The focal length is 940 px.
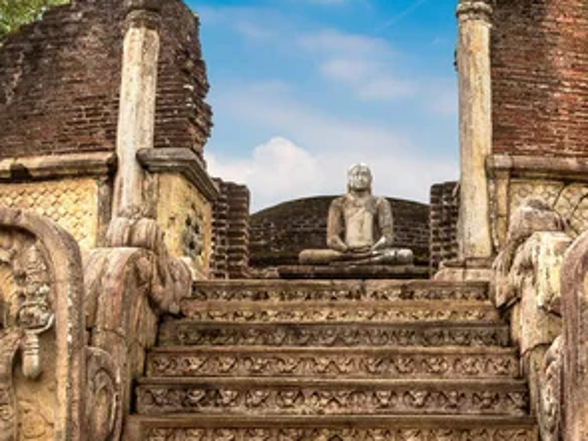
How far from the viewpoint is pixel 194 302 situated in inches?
233

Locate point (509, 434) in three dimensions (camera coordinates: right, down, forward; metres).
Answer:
(1.02, 1.02, 4.39)

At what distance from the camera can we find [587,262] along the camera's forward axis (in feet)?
12.2

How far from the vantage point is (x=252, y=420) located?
459 cm

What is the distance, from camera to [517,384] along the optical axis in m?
4.66

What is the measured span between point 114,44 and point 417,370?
1265 centimetres

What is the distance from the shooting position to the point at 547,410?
162 inches

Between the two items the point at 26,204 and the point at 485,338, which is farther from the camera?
the point at 26,204

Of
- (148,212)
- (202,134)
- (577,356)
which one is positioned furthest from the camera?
(202,134)

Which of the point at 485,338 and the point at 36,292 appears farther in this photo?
the point at 485,338

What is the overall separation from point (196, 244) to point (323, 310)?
7.78 feet

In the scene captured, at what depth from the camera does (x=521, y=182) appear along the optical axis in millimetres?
7086

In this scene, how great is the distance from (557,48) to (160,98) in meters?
6.47

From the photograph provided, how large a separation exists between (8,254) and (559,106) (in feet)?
32.4

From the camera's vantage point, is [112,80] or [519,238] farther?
[112,80]

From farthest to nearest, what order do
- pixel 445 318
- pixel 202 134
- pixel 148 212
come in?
pixel 202 134 → pixel 148 212 → pixel 445 318

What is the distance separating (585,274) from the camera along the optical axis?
146 inches

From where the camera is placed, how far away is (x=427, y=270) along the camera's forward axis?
12.0 meters

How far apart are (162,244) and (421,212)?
13.7 meters

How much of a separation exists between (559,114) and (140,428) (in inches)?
369

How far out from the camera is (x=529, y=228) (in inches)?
197

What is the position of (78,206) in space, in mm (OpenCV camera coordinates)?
(-1626, -107, 7311)

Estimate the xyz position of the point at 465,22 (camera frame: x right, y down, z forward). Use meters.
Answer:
(1.53, -1.77, 8.27)
